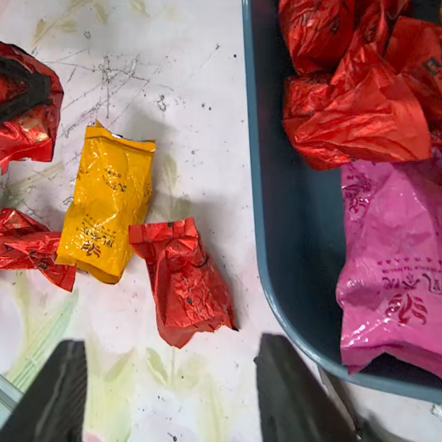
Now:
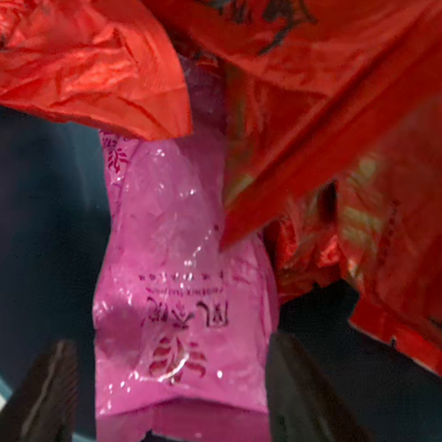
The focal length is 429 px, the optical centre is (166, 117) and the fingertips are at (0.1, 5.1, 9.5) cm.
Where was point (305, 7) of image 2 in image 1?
out of view
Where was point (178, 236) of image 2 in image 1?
[409, 237]
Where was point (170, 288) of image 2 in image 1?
[402, 266]
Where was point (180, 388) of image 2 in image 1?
[406, 330]
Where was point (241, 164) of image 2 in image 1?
out of view
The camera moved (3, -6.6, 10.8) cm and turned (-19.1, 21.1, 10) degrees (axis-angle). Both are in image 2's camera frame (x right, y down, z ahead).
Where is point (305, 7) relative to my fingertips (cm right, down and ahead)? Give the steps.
Match in image 1: out of view, so can't triangulate
Depth ≈ 8.1 cm
Right of the camera ≈ 2.6 cm
Down from the camera ≈ -1.9 cm
From the fingertips = (right, down, depth) - fingertips = (2.6, -1.9, 8.1) - (0.1, 5.1, 9.5) = (2.5, -7.0, -1.4) cm
Between the fingers? no
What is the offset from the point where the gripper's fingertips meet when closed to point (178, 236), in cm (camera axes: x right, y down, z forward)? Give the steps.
Match in image 1: (409, 237)
Lens distortion: small
Without the rotation = (409, 237) rotated by (19.1, -21.1, -10) degrees = (229, 60)
Parallax in y = 60 - 236 = -176 px
Pixels from centre = 60 - 117 = -57 px
Depth = (focal length · move down - pixels from centre · move ahead) / parallax = (429 · (-6.6) - (-57) · 10.8) / (-176) = (-2831.4 - (-615.6)) / (-176) = -2215.8 / (-176) = 12.6 cm
Right of the camera ≈ 0.3 cm
Down from the camera ≈ 3.3 cm
From the fingertips = (right, down, depth) - fingertips = (0.3, 3.3, 12.6) - (0.1, 5.1, 9.5) = (0.2, -1.8, 3.1) cm
Between the fingers? no
